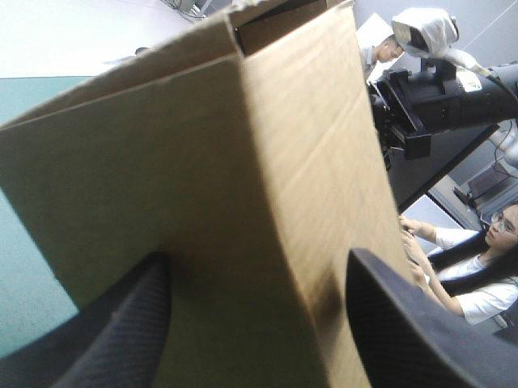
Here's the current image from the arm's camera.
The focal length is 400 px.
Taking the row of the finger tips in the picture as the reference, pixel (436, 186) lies above it.
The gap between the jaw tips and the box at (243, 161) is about 1.7 in.
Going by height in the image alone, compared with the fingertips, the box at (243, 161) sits higher.
